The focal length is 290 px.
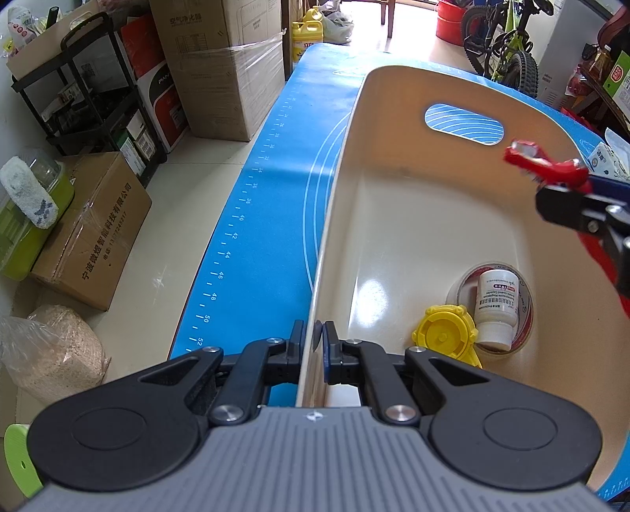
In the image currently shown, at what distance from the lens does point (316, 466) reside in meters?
0.04

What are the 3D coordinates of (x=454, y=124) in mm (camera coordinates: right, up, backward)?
(188, 179, -335)

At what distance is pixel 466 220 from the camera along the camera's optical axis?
25.7cm

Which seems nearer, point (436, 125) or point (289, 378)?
point (289, 378)

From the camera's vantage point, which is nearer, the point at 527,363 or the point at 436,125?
the point at 527,363

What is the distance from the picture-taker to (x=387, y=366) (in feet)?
0.26

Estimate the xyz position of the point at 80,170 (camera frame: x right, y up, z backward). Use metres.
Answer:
(-0.672, 0.247, -0.613)

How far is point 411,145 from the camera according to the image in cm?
25.5

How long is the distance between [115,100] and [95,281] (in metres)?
0.53

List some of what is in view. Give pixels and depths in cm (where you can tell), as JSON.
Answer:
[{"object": "yellow cap", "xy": [445, 331], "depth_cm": 18.1}, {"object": "cream plastic bin", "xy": [393, 220], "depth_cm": 25.7}, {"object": "green container", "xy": [23, 220]}, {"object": "black shelf", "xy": [91, 90]}, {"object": "white pill bottle", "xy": [497, 308], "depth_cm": 17.3}, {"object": "blue mat", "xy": [272, 204], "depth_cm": 27.0}]

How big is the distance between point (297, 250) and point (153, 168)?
0.89 metres

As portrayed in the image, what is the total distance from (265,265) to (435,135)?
195mm

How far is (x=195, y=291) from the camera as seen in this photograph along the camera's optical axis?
0.23m

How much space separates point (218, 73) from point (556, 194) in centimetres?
88.2

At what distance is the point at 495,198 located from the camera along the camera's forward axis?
0.866 ft

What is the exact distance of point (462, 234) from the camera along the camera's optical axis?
0.25 m

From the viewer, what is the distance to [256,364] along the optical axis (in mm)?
81

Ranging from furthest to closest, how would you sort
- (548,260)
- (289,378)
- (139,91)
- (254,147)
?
(139,91)
(254,147)
(548,260)
(289,378)
